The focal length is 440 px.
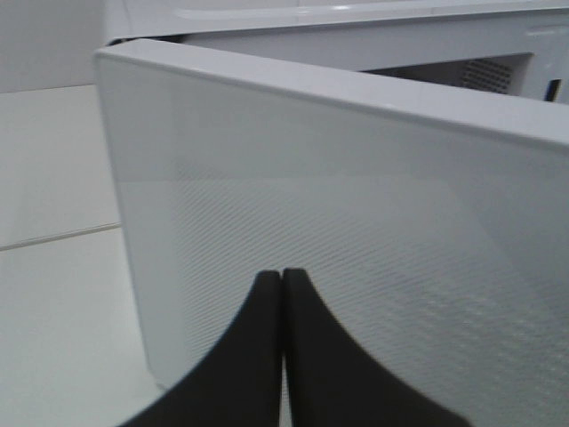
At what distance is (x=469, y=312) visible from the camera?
0.499 feet

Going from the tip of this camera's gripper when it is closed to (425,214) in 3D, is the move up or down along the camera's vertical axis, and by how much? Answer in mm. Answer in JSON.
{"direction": "up", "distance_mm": 25}

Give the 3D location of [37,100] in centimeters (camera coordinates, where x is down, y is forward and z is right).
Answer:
(-20.2, 96.3, -53.2)

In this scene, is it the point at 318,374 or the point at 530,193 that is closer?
the point at 318,374

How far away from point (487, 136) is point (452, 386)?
3.88 inches

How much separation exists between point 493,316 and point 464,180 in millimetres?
48

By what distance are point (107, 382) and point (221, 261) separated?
0.200m

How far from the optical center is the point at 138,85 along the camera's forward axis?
198 millimetres

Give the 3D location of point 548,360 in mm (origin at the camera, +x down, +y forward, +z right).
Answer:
(54, 142, 85)

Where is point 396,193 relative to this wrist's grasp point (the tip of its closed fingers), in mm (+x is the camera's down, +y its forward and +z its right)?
(-32, 31, 39)

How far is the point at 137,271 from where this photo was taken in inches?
10.75

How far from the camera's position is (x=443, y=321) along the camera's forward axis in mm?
160

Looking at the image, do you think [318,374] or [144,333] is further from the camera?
[144,333]

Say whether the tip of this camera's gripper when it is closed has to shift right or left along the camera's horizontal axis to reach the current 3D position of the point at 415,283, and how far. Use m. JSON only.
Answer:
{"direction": "right", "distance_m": 0.048}

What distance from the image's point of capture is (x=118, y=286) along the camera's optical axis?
0.444 metres

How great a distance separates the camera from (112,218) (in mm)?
556

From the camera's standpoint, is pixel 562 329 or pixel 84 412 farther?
pixel 84 412

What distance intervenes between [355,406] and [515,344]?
0.363ft

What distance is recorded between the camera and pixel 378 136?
5.78 inches

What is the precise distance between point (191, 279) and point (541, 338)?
0.168 m

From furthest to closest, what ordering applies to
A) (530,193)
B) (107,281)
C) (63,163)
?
(63,163) → (107,281) → (530,193)

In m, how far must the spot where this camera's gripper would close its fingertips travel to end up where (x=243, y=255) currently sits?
0.092

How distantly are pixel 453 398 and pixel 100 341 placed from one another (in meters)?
0.313

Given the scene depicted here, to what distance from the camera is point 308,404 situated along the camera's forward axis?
6.3 centimetres

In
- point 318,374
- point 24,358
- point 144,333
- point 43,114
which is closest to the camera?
point 318,374

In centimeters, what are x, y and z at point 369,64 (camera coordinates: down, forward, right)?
(-8.2, 27.8, 5.5)

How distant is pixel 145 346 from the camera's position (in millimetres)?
309
